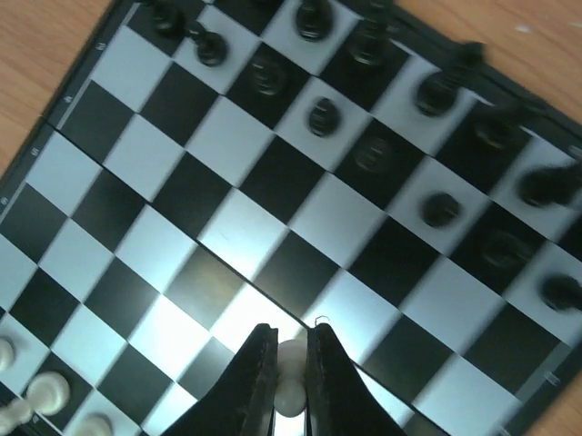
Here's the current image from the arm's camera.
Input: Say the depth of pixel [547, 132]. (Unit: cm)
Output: 14.9 cm
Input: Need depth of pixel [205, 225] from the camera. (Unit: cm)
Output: 17.1 cm
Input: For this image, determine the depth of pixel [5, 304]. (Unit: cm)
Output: 18.8 cm
